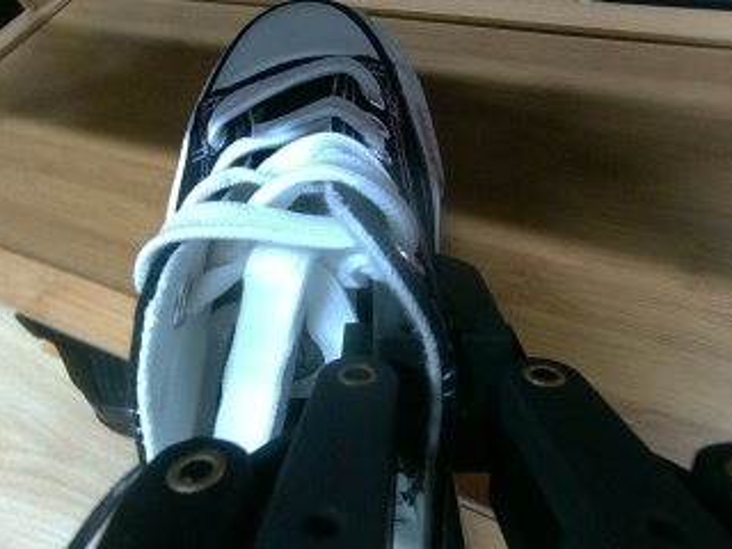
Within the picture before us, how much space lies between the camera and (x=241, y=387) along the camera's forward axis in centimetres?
9.7

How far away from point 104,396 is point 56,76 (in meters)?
0.190

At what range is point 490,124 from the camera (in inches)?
8.06

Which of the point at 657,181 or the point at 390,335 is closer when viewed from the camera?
the point at 390,335

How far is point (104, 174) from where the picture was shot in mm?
230

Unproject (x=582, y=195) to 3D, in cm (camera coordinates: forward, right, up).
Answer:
(17.8, 7.8, 2.8)

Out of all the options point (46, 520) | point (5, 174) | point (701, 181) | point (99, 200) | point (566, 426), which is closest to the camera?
point (566, 426)

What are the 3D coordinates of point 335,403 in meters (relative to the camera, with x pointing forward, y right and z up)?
(0.066, -0.004, -0.017)

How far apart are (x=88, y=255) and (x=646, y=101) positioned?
0.765 ft

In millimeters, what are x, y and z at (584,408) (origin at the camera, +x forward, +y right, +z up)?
(65, 29, -18)

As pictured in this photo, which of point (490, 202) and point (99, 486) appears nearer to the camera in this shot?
point (490, 202)

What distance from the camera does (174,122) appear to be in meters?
0.243

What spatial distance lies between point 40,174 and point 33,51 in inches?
4.77

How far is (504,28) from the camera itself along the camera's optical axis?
237mm

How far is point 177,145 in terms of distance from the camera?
23.3 centimetres

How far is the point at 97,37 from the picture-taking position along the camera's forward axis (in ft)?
0.989

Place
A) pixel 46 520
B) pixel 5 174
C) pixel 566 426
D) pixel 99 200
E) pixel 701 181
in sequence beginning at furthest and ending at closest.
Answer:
1. pixel 46 520
2. pixel 5 174
3. pixel 99 200
4. pixel 701 181
5. pixel 566 426

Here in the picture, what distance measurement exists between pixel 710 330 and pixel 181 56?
0.277m

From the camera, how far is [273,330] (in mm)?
96

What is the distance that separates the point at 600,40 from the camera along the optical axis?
0.725 ft

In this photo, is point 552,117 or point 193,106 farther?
point 193,106

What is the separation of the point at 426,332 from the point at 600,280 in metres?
0.103

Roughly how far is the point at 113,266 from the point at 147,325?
0.118m
